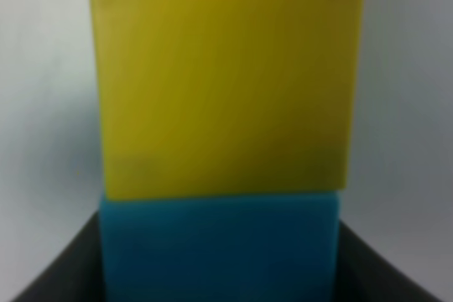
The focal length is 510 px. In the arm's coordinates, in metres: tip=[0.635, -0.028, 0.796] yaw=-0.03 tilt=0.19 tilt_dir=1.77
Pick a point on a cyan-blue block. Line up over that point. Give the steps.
Cyan-blue block: at (220, 250)
Going straight down, the gripper lands at: (198, 235)
Gap right in the picture: about 0.004 m
Gap up in the picture: about 0.007 m, after correcting for the viewing angle (in raw pixels, the point is below the landing spot)
Picture right, in the arm's axes = (cos(yaw), sin(yaw)) = (cos(-0.03), sin(-0.03)) = (1.000, -0.030)
Picture up, in the arm's axes = (-sin(yaw), cos(yaw)) = (0.030, 1.000)
Move = gap right * picture right + gap up * picture up = 0.004 * (1.000, -0.030) + 0.007 * (0.030, 1.000) = (0.004, 0.007) m
Goal = tip + move = (0.635, -0.028) + (0.004, 0.007) = (0.639, -0.021) m
Length of the move = sqrt(0.004^2 + 0.007^2) = 0.008 m
Lined up before moving (within 0.02 m)? 0.008 < 0.02, so yes
